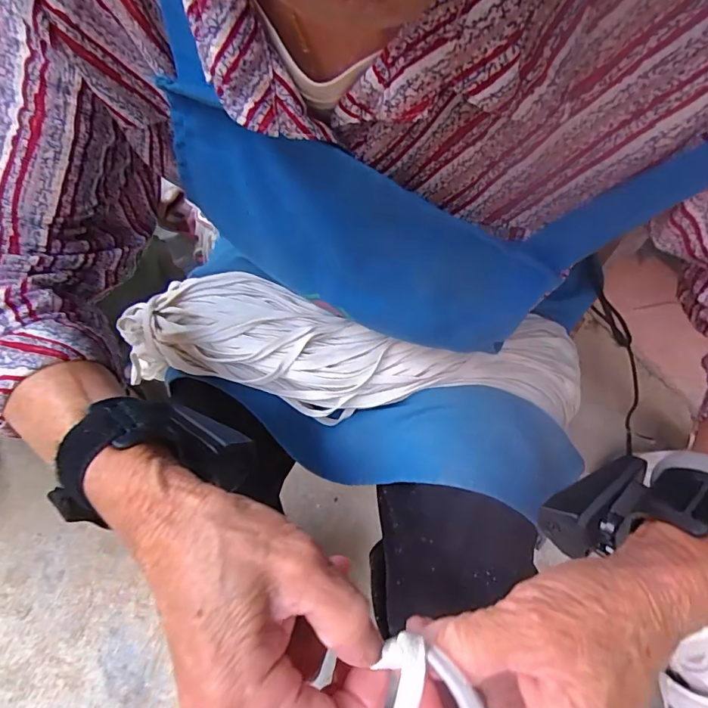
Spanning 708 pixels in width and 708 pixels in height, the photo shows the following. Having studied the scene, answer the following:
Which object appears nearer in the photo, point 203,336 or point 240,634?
point 240,634

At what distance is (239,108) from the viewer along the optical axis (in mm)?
201

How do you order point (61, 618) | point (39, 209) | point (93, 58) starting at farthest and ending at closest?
point (61, 618) > point (39, 209) > point (93, 58)

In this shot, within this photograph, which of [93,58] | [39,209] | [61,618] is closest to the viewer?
[93,58]

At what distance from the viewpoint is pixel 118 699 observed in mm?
682

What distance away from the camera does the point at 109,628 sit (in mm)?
719

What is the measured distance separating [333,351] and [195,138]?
0.201m

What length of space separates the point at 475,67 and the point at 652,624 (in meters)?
0.218

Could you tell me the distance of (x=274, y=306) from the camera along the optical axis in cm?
41.6

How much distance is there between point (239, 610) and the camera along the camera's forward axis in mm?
166

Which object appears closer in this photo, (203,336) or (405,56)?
(405,56)

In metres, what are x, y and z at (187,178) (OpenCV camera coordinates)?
(-0.106, -0.112, 0.294)

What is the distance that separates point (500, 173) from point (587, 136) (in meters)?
0.040

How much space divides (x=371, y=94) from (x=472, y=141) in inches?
2.10

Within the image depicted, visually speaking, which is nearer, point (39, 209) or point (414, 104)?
point (414, 104)

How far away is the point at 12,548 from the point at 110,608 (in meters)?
0.212

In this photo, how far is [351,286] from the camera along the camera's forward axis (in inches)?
11.80

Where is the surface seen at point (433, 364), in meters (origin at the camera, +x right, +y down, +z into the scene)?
(0.068, 0.009, 0.392)

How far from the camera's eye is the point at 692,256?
25.6 cm

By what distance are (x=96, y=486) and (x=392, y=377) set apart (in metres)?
0.247

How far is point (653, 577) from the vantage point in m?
0.183

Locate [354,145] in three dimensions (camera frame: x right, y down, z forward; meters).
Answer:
(0.000, -0.107, 0.236)

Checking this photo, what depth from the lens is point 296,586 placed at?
6.98 inches
